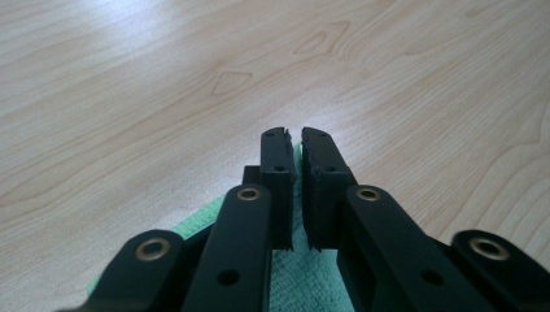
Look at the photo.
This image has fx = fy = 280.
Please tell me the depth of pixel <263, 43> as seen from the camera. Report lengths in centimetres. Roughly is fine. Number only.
20
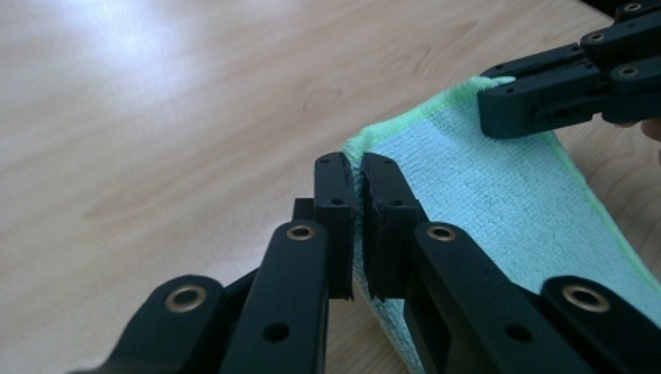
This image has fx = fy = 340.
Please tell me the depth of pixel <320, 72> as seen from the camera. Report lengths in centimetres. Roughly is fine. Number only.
23
